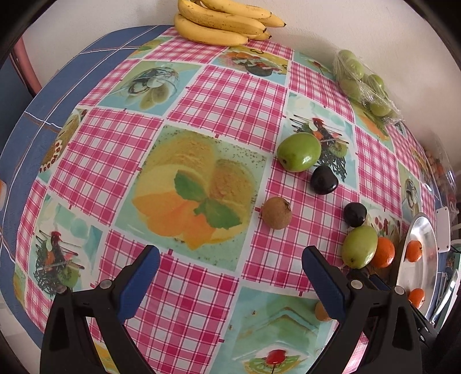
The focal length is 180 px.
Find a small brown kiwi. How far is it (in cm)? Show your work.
Position in the image: (276, 212)
Edge pixels: (272, 197), (280, 229)
Apparent span = sqrt((280 - 272)**2 + (229 - 197)**2) = 33 px
Physical span ~ 2.7 cm
Depth = focal length * physical span / apparent span = 180 * 2.7 / 33 = 14.7 cm
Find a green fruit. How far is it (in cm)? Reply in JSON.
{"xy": [298, 152], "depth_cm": 14.6}
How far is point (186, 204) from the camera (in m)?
0.150
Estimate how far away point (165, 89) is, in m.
0.187
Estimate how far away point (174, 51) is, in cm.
22.0
